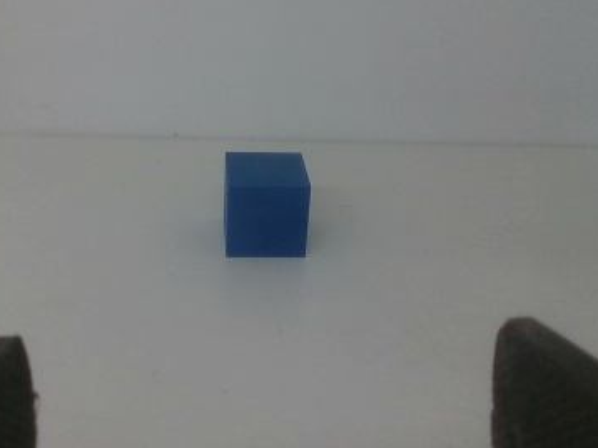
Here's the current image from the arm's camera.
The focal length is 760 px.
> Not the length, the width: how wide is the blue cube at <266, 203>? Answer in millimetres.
53 mm
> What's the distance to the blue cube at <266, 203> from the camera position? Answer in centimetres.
46.7 cm
